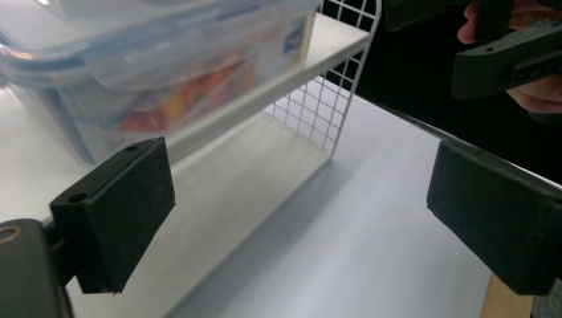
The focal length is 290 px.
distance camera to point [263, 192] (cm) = 38
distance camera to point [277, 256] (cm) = 34
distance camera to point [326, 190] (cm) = 41
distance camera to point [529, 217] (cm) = 6
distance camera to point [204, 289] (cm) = 30
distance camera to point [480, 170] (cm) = 8
